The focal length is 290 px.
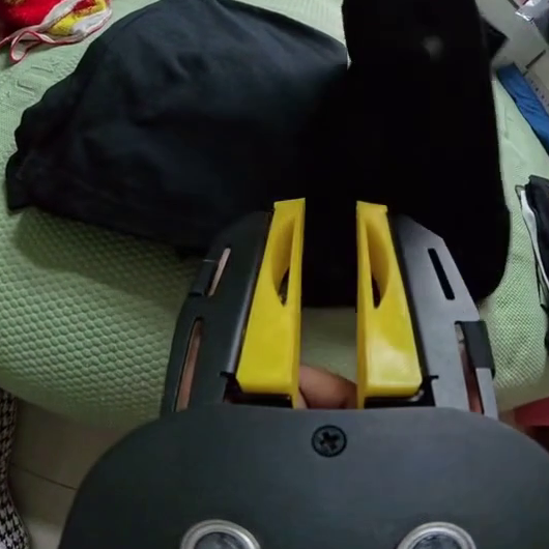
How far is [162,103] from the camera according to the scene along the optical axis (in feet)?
0.615

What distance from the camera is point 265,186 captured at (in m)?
0.212

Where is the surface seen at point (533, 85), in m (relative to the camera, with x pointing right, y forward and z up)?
(1.350, 0.885, 0.954)

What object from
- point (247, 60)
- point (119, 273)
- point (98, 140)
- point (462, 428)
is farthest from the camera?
point (247, 60)

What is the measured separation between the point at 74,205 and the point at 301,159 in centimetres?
17.6

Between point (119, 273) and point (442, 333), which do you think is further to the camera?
point (119, 273)

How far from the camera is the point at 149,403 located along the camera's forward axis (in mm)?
190

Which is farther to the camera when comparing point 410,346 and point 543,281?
point 543,281

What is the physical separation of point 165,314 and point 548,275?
0.543 m

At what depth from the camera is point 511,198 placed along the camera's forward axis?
1.382 feet

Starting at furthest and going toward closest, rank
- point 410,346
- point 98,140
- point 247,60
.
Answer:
point 247,60, point 98,140, point 410,346

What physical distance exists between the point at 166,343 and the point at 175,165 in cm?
12.0

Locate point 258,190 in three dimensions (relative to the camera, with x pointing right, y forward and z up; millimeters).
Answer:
(-13, 208, 61)

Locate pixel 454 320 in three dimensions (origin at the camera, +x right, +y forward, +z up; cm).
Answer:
(4.9, 7.1, -1.5)

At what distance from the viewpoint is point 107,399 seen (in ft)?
0.596

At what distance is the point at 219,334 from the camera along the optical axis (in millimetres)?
79

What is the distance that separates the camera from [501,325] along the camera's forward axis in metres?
0.299

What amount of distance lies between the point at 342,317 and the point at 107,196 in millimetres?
197

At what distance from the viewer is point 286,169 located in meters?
0.222

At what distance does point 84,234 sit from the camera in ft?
0.614

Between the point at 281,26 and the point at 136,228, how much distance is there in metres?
0.315

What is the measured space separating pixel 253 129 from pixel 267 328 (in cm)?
18.9

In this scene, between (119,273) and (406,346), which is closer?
(406,346)
